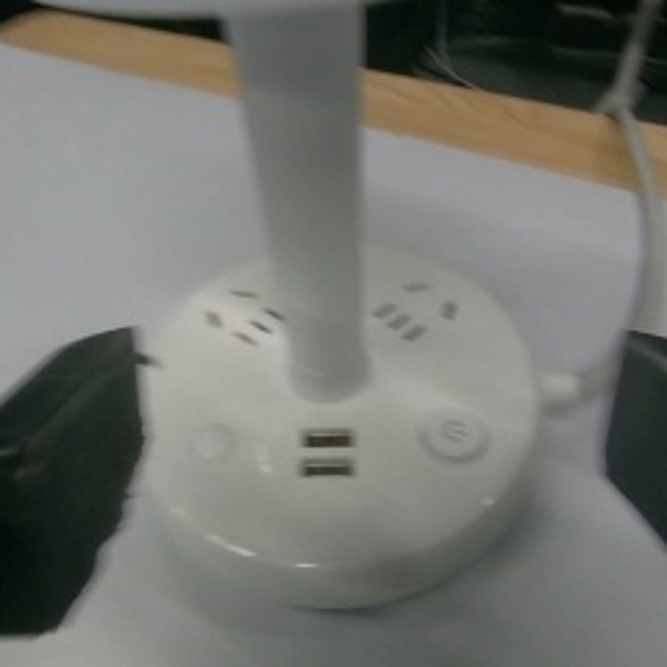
The round button at (454, 437) has a width of 17mm.
